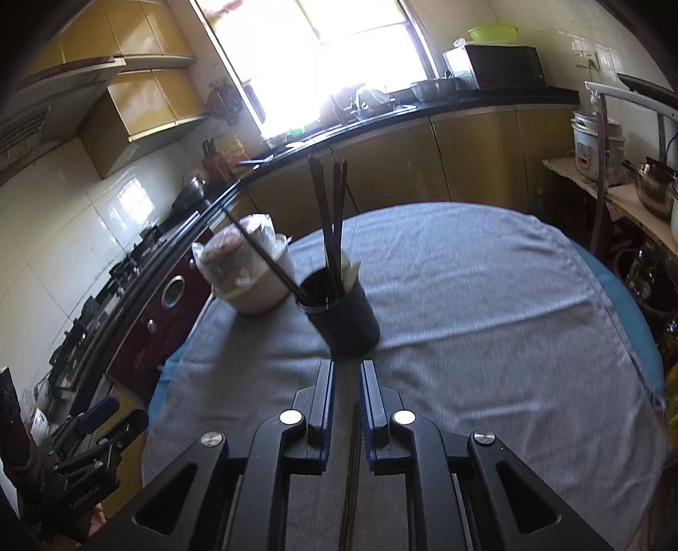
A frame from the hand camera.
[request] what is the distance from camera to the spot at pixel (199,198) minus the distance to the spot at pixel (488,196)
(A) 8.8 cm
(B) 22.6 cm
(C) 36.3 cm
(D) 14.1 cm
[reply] B
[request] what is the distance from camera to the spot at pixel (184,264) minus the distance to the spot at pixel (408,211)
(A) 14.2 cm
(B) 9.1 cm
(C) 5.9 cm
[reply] B
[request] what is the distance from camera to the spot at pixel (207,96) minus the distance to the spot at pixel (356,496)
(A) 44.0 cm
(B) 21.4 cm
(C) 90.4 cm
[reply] C
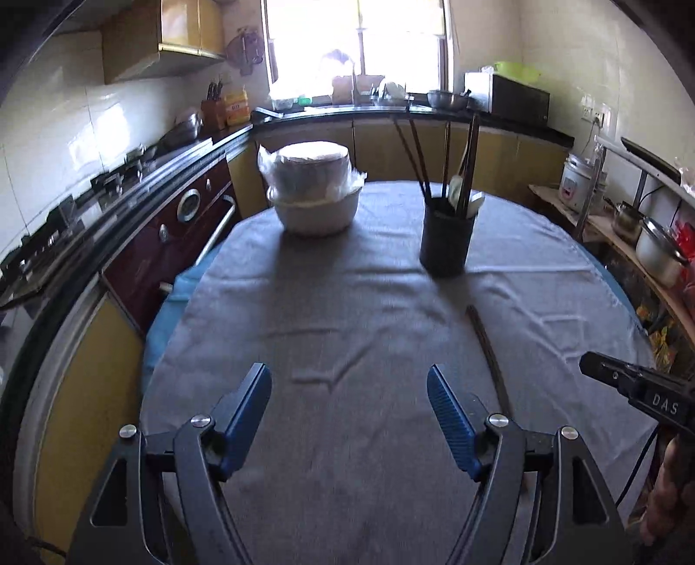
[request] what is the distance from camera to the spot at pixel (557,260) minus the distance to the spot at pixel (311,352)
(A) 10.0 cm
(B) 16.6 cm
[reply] A
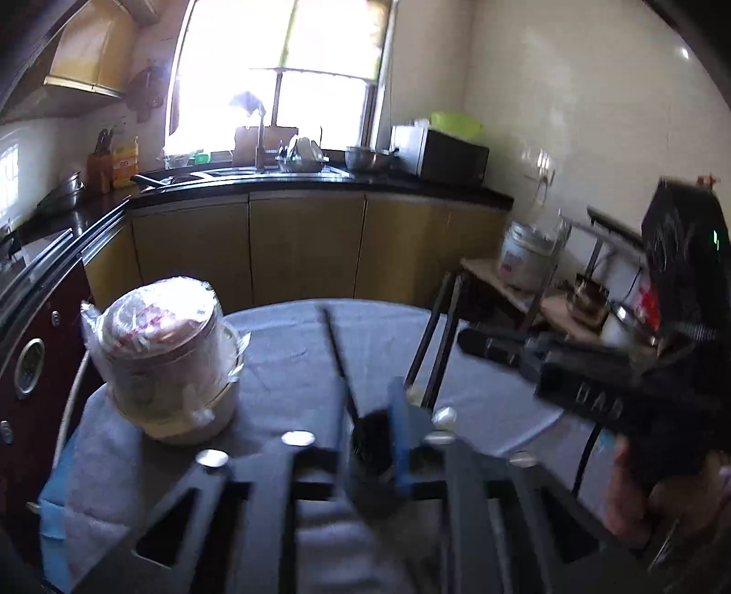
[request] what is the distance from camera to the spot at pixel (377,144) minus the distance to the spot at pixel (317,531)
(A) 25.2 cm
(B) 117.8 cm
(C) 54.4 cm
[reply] B
